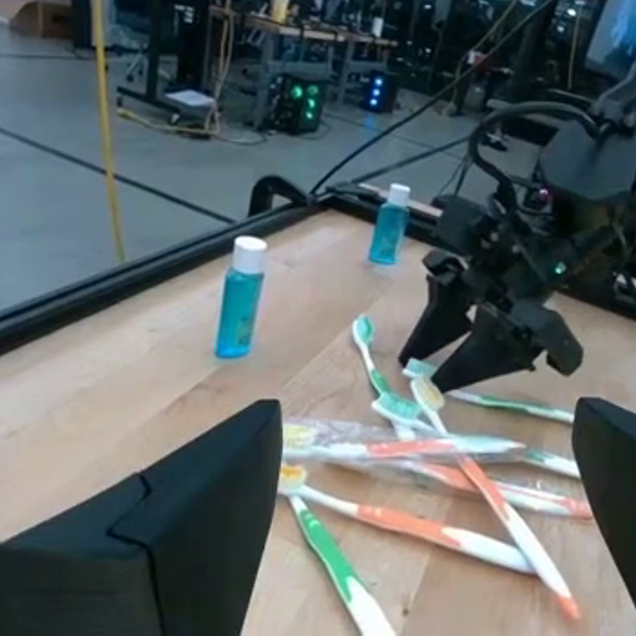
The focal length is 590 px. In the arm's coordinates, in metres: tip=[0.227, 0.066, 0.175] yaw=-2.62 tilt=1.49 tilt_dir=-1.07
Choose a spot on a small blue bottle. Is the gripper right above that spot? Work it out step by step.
Small blue bottle: pixel (247, 270)
Going straight down, the gripper lands: below the image
Error right in the image: about -0.078 m
Error up in the image: about 0.298 m
Image right, in the arm's axes = (cos(yaw), sin(yaw)) = (cos(-2.62), sin(-2.62)) = (-0.867, -0.498)
Image up, in the arm's axes = (-sin(yaw), cos(yaw)) = (0.498, -0.867)
Move = error right * image right + error up * image up = -0.078 * (-0.867, -0.498) + 0.298 * (0.498, -0.867) = (0.216, -0.220) m
Goal = tip + move = (0.227, 0.066) + (0.216, -0.220) = (0.443, -0.154) m
Length of the move = sqrt(0.216^2 + (-0.220)^2) = 0.308 m
Lined up (within 0.02 m)? 0.308 >= 0.02, so no
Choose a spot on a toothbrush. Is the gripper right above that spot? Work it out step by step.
Toothbrush: pixel (461, 539)
Going straight down, the gripper lands: below the image
Error right in the image: about 0.081 m
Error up in the image: about 0.154 m
Image right, in the arm's axes = (cos(yaw), sin(yaw)) = (cos(-2.62), sin(-2.62)) = (-0.867, -0.498)
Image up, in the arm's axes = (-sin(yaw), cos(yaw)) = (0.498, -0.867)
Move = error right * image right + error up * image up = 0.081 * (-0.867, -0.498) + 0.154 * (0.498, -0.867) = (0.006, -0.174) m
Goal = tip + move = (0.227, 0.066) + (0.006, -0.174) = (0.233, -0.108) m
Length of the move = sqrt(0.006^2 + (-0.174)^2) = 0.174 m
Lined up (within 0.02 m)? 0.174 >= 0.02, so no
